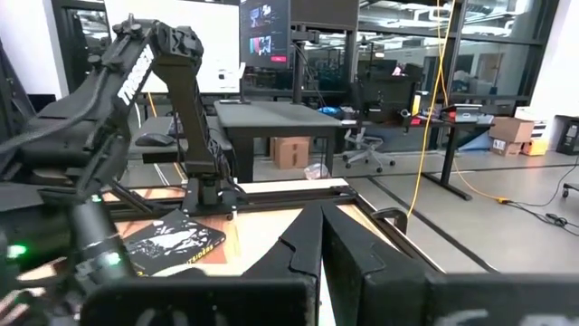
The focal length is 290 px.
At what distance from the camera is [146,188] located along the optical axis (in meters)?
0.770

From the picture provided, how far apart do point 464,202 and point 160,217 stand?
2696 millimetres

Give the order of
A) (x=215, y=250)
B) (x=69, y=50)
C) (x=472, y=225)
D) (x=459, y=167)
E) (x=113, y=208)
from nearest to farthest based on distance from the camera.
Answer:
(x=215, y=250)
(x=113, y=208)
(x=472, y=225)
(x=69, y=50)
(x=459, y=167)

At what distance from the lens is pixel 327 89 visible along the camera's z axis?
11.639ft

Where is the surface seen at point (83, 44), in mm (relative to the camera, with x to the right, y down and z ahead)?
(-2192, -1216, 3001)

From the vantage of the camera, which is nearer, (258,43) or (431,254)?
(258,43)

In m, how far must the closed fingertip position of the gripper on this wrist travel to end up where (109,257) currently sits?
0.217

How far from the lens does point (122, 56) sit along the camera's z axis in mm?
333

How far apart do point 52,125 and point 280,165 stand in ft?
9.657

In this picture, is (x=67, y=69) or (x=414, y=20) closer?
(x=67, y=69)

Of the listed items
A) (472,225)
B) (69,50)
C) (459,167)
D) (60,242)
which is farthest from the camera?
(459,167)

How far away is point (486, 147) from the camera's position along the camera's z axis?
4.151 metres

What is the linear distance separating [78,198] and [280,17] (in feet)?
3.389

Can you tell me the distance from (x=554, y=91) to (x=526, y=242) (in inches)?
119.54

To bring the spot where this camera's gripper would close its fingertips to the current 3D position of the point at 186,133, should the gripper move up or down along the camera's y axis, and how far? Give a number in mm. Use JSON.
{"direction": "up", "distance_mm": 75}

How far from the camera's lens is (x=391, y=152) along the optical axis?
3644 mm

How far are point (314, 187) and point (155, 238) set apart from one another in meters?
0.414

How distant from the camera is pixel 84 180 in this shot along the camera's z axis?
240 millimetres

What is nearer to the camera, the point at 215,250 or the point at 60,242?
the point at 60,242

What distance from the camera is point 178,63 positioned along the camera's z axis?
0.462 metres

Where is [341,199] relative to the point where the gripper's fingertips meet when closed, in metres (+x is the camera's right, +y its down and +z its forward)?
(0.106, 0.076, 0.636)

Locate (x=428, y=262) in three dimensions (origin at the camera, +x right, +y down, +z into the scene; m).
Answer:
(0.231, 0.173, 0.506)

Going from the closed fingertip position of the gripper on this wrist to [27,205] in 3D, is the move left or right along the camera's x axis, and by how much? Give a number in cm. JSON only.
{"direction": "left", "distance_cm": 19.5}

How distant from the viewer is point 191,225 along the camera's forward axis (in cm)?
58.8

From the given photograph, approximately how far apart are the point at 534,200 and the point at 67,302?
345.4 cm

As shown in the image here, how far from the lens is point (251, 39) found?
50.23 inches

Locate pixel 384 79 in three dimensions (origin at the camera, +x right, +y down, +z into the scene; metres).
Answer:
(0.671, -0.624, 2.196)
